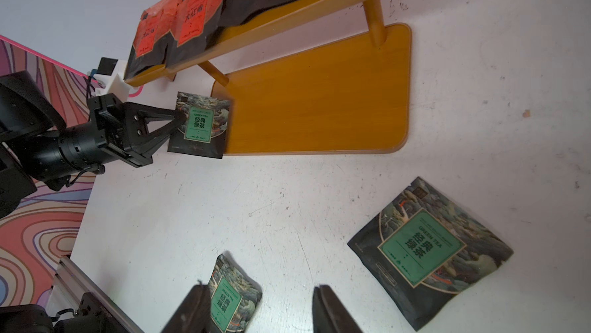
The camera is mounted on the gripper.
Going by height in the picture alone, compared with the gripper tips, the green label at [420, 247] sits higher.
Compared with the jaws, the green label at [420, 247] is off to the right.
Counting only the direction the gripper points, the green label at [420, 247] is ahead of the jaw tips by 8 cm.
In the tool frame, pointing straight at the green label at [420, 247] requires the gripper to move down.
